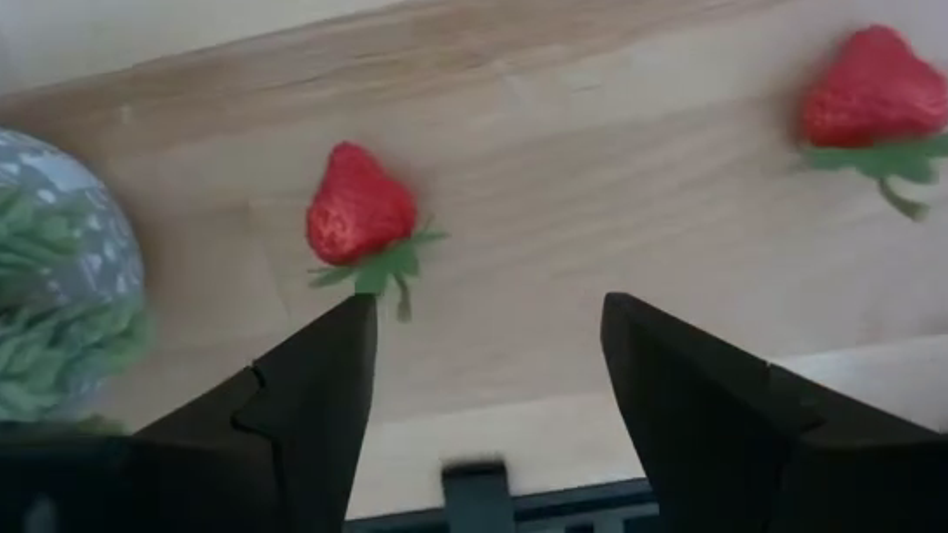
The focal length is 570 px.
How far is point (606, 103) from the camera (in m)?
0.16
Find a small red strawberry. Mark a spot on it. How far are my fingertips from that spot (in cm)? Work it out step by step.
Where the fingertips would meet: pixel (495, 323), depth ≈ 11.0 cm
Small red strawberry: pixel (881, 107), depth ≈ 13.8 cm
Forward = object depth − fingertip depth = 13.8 − 11.0 = 2.8 cm
Right of the fingertips ≈ 9.9 cm
Down from the fingertips ≈ -4.8 cm
Total distance = √(forward² + right² + down²) = √(2.8² + 9.9² + (-4.8)²) = 11.4 cm
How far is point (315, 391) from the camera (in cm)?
7.0
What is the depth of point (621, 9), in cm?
15.5
